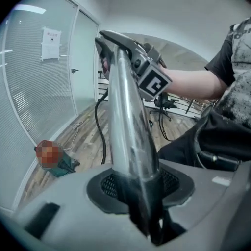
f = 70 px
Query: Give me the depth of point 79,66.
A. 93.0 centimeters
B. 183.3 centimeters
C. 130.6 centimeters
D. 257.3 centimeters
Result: C
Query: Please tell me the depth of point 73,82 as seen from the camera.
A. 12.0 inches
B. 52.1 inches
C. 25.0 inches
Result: B
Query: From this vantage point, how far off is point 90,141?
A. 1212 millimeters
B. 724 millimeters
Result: A
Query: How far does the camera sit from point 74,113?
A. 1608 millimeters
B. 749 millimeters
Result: A
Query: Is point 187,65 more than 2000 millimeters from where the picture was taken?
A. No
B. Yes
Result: B
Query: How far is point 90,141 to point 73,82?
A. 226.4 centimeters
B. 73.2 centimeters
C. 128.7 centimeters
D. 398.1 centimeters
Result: C
